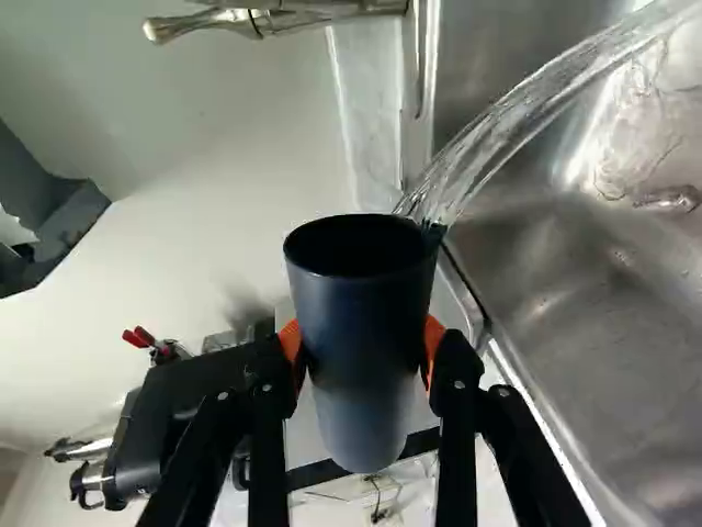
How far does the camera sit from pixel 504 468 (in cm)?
10.8

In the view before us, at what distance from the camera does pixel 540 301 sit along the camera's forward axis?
0.933 ft

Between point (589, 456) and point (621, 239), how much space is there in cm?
24.8

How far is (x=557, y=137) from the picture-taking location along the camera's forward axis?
33.6 cm

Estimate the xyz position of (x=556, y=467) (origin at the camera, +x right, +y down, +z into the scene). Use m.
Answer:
(0.068, 0.067, 0.090)

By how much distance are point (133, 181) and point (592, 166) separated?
696 mm

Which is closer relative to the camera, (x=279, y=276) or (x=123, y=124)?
(x=123, y=124)

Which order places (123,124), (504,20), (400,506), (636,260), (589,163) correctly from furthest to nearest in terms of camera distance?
(400,506)
(123,124)
(589,163)
(636,260)
(504,20)

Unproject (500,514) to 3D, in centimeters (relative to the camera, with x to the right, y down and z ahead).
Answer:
(22.6, 38.9, 41.5)

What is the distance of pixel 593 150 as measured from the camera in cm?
32.3

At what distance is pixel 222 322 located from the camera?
73.7cm

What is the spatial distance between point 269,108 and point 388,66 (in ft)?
0.628

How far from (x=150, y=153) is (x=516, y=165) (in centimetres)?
55.9

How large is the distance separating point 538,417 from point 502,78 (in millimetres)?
357

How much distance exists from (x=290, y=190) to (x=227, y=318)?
434mm

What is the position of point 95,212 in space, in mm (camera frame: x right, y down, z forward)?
(-433, -101, 419)

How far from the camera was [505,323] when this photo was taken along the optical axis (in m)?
0.285

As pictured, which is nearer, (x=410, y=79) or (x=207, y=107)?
(x=410, y=79)

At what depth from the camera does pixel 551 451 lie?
95 millimetres

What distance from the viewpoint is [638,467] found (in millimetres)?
182

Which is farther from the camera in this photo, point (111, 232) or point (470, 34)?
point (111, 232)

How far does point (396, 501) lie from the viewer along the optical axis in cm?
84.1

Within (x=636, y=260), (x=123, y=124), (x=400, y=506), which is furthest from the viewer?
(x=400, y=506)
